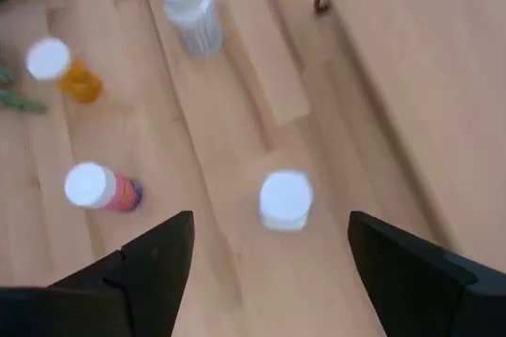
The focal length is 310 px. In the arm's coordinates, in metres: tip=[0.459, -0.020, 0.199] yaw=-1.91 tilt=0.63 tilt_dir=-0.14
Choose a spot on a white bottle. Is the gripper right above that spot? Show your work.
White bottle: pixel (284, 198)
Where the gripper would land: (284, 241)
Error right in the picture ≈ 0.001 m
Error up in the picture ≈ 0.029 m
Picture right, in the arm's axes = (cos(yaw), sin(yaw)) = (cos(-1.91), sin(-1.91)) = (-0.333, -0.943)
Picture up, in the arm's axes = (-sin(yaw), cos(yaw)) = (0.943, -0.333)
Move = error right × picture right + error up × picture up = 0.001 × (-0.333, -0.943) + 0.029 × (0.943, -0.333) = (0.027, -0.011) m
New position = tip + move = (0.459, -0.020) + (0.027, -0.011) = (0.486, -0.031) m
Length of the move = √(0.027² + (-0.011)²) = 0.029 m
Lined up (within 0.02 m)? 0.029 ≥ 0.02, so no
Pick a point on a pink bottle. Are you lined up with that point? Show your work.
Pink bottle: pixel (103, 187)
Where the gripper would land: (284, 241)
Error right in the picture ≈ -0.150 m
Error up in the picture ≈ 0.041 m
Picture right, in the arm's axes = (cos(yaw), sin(yaw)) = (cos(-1.91), sin(-1.91)) = (-0.333, -0.943)
Picture up, in the arm's axes = (-sin(yaw), cos(yaw)) = (0.943, -0.333)
Move = error right × picture right + error up × picture up = -0.150 × (-0.333, -0.943) + 0.041 × (0.943, -0.333) = (0.089, 0.128) m
New position = tip + move = (0.459, -0.020) + (0.089, 0.128) = (0.548, 0.108) m
Length of the move = √(0.089² + 0.128²) = 0.156 m
Lined up (within 0.02 m)? 0.156 ≥ 0.02, so no
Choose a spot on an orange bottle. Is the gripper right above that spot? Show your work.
Orange bottle: pixel (68, 72)
Where the gripper would land: (284, 241)
Error right in the picture ≈ -0.218 m
Error up in the picture ≈ 0.168 m
Picture right, in the arm's axes = (cos(yaw), sin(yaw)) = (cos(-1.91), sin(-1.91)) = (-0.333, -0.943)
Picture up, in the arm's axes = (-sin(yaw), cos(yaw)) = (0.943, -0.333)
Move = error right × picture right + error up × picture up = -0.218 × (-0.333, -0.943) + 0.168 × (0.943, -0.333) = (0.231, 0.150) m
New position = tip + move = (0.459, -0.020) + (0.231, 0.150) = (0.690, 0.130) m
Length of the move = √(0.231² + 0.150²) = 0.275 m
Lined up (within 0.02 m)? 0.275 ≥ 0.02, so no
